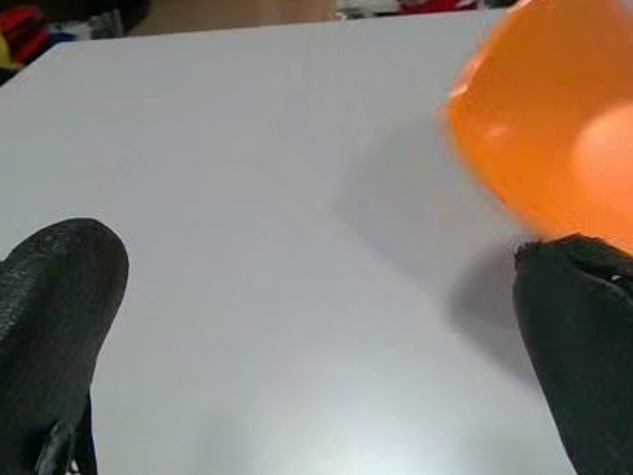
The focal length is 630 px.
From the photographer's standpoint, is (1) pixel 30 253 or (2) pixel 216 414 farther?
(2) pixel 216 414

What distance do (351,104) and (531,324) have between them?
39.1cm

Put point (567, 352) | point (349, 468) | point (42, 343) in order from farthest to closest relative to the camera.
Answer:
point (349, 468), point (567, 352), point (42, 343)

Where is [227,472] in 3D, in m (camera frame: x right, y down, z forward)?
(-0.032, 0.083, 0.221)

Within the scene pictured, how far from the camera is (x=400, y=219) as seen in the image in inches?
13.63

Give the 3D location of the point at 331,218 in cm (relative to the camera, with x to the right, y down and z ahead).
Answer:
(0.8, -1.1, 35.0)

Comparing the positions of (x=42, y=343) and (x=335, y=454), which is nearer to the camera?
(x=42, y=343)

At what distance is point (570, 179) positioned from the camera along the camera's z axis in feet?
0.97

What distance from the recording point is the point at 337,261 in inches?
12.58

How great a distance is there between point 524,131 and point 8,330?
27.5cm

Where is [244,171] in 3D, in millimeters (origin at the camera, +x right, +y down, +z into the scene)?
(-47, -43, 402)

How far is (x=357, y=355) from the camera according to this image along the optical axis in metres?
0.27

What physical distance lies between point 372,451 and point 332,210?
0.523 ft

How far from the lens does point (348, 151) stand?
1.350 ft

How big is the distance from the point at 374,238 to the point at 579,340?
24.8 cm

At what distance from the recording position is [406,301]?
11.53 inches

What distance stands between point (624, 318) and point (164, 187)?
347 millimetres

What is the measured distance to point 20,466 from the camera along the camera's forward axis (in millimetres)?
65

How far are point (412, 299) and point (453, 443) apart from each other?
7.9cm

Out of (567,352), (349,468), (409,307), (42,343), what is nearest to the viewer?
(42,343)

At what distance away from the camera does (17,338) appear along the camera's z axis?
6.4 cm

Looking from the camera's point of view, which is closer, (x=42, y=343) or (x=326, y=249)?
(x=42, y=343)

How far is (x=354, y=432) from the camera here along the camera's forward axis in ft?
0.77
